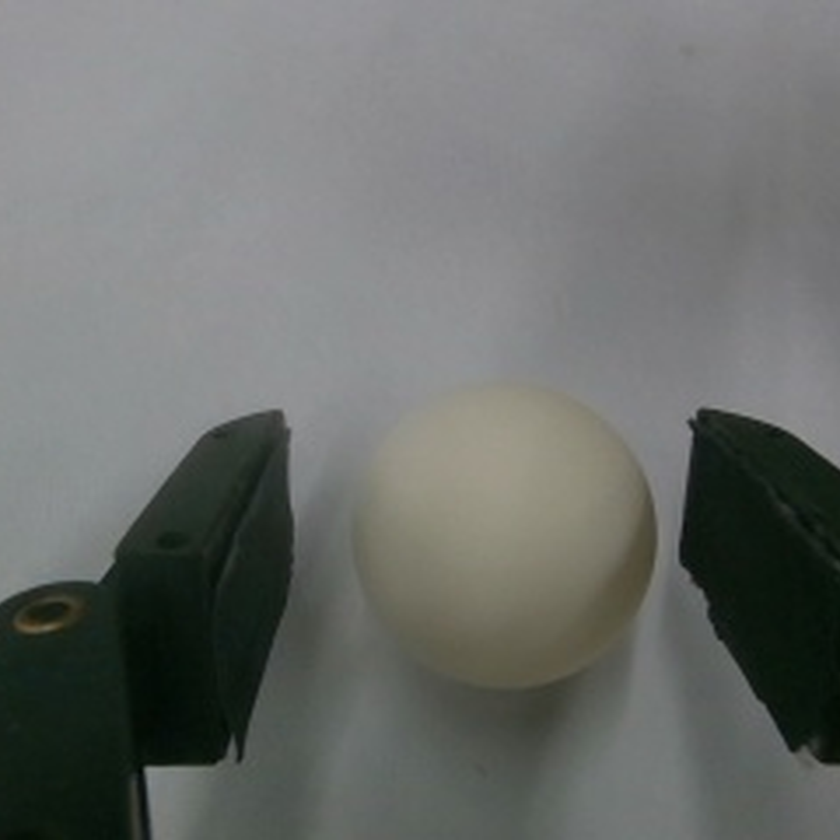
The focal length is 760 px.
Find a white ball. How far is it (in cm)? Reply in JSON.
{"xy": [502, 537], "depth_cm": 8.7}
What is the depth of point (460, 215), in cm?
17.1
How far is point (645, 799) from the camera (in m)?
0.107
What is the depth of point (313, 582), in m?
0.119
